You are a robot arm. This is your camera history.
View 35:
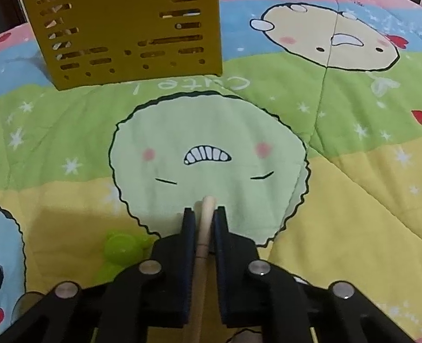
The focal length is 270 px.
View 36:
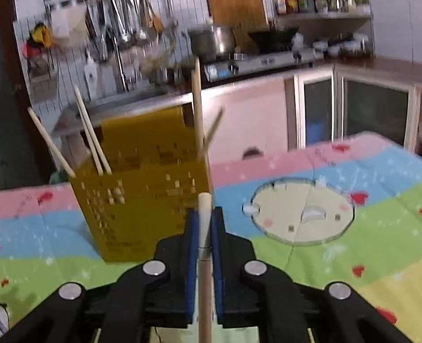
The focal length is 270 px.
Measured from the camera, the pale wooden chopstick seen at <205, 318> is 4.4 inches away.
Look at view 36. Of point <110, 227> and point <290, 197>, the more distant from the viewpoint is point <290, 197>.
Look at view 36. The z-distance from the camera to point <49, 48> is 48.4 inches.
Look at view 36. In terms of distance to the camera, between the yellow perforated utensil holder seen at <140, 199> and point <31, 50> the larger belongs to point <31, 50>.
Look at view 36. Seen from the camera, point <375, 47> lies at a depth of 62.6 inches.
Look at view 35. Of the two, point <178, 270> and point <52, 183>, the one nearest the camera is point <178, 270>.
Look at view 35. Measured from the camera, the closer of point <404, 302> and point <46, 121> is point <404, 302>.
